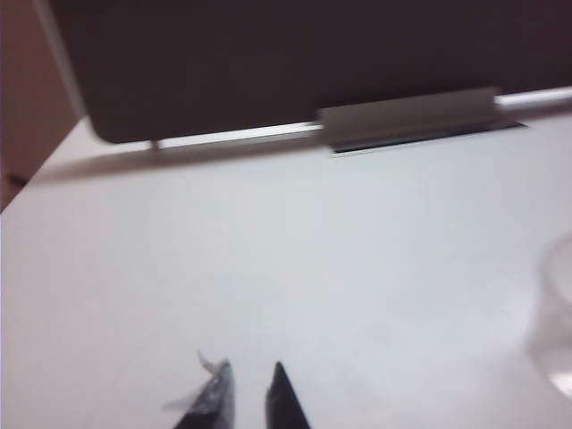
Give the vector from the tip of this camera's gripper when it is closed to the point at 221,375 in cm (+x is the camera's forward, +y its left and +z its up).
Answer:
(22.3, 4.7, -8.7)

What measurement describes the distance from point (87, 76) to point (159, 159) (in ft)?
0.569

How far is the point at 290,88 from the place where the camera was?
2.456ft

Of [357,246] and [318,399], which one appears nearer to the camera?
[318,399]

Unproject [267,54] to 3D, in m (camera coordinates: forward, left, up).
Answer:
(0.708, 0.045, 0.280)

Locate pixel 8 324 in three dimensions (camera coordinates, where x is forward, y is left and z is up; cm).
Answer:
(38.9, 27.3, -10.5)

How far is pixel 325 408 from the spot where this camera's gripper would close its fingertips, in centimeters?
22.3

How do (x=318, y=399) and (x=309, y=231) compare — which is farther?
(x=309, y=231)

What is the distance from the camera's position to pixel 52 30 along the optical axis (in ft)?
2.051

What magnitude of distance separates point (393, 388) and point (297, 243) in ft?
0.695

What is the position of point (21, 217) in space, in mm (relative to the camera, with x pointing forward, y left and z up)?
(583, 390, -3)

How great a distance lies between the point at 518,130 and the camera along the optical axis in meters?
0.745

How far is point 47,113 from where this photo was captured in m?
1.845

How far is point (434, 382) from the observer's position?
0.305 m

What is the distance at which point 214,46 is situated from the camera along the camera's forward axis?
683 millimetres

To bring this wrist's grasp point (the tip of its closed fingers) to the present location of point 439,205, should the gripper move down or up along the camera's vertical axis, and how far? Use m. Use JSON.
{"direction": "up", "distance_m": 0.052}

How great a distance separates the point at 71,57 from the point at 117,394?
560 mm

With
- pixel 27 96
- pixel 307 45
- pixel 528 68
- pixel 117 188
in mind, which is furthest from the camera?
pixel 27 96

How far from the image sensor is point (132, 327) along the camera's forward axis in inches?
14.81

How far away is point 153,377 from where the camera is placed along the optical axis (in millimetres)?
325

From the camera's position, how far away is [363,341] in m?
0.343

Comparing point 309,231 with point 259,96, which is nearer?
point 309,231

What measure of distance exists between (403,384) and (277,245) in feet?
0.722

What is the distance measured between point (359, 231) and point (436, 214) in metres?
0.103

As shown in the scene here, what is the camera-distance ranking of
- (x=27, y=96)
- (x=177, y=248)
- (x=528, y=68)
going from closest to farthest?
1. (x=177, y=248)
2. (x=528, y=68)
3. (x=27, y=96)

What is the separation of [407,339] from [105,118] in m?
0.630

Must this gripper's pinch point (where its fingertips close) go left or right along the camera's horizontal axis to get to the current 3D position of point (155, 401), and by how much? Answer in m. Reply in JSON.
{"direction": "left", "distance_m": 0.094}
